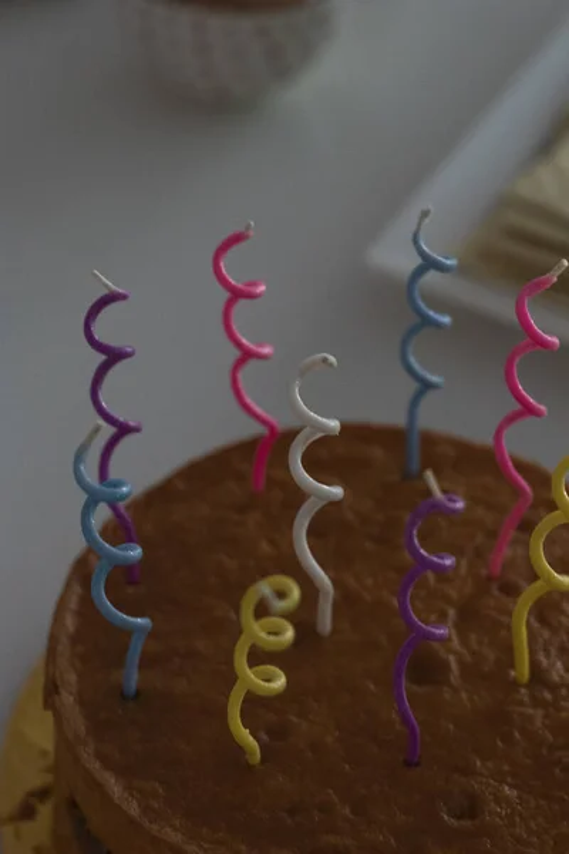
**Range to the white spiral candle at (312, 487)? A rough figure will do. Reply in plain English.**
The depth is 38 cm.

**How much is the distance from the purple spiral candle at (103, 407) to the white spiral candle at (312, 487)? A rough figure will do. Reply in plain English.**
5 cm or so.

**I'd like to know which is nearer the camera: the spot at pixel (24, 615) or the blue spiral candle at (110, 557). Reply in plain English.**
Closer: the blue spiral candle at (110, 557)

